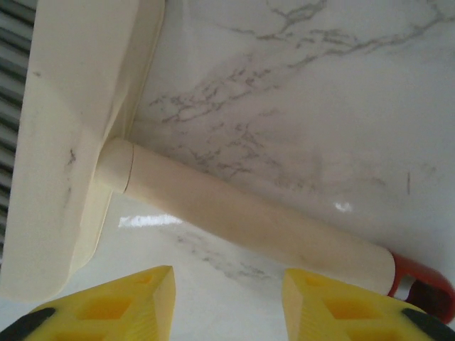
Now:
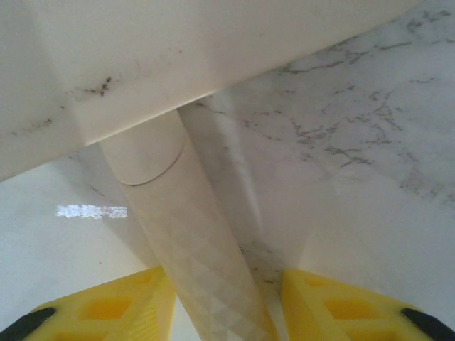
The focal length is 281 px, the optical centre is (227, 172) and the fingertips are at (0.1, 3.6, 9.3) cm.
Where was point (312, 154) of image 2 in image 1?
[209, 170]
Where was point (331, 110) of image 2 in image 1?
[213, 140]
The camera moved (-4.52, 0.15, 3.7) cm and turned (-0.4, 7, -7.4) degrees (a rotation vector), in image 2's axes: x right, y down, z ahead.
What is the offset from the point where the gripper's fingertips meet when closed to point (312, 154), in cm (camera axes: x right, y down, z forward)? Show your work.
In image 1: (209, 170)
Lens distortion: small
Corrected for the turn = (209, 170) rotated by (0.4, -7, 7.4) degrees = (175, 163)
Disparity in x = 175 − 312 = -137 px
Pixels from centre = 175 − 227 = -52 px
Depth = (focal length × move right − pixels from centre × move ahead) / disparity = (281 × (-4.52) − (-52) × 3.7) / (-137) = (-1270.12 − (-192.4)) / (-137) = -1077.72 / (-137) = 7.9 cm
Right of the camera = (x − centre x) × depth / focal length = (312 − 227) × 7.9 / 281 = 2.4 cm
Down from the camera = (y − centre y) × depth / focal length = (154 − 172) × 7.9 / 281 = -0.5 cm
From the fingertips = (right, down, depth) − fingertips = (2.4, -0.5, 7.9) − (0.1, 3.6, 9.3) = (2.3, -4.1, -1.4) cm
Between the fingers? no
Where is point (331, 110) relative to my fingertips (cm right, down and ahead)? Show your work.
In image 1: (213, 140)
Lens distortion: small
Corrected for the turn = (213, 140) rotated by (0.4, -7, 7.4) degrees = (183, 134)
Disparity in x = 183 − 331 = -148 px
Pixels from centre = 183 − 227 = -44 px
Depth = (focal length × move right − pixels from centre × move ahead) / disparity = (281 × (-4.52) − (-44) × 3.7) / (-148) = (-1270.12 − (-162.8)) / (-148) = -1107.32 / (-148) = 7.5 cm
Right of the camera = (x − centre x) × depth / focal length = (331 − 227) × 7.5 / 281 = 2.8 cm
Down from the camera = (y − centre y) × depth / focal length = (110 − 172) × 7.5 / 281 = -1.7 cm
From the fingertips = (right, down, depth) − fingertips = (2.8, -1.7, 7.5) − (0.1, 3.6, 9.3) = (2.7, -5.3, -1.8) cm
Between the fingers? no
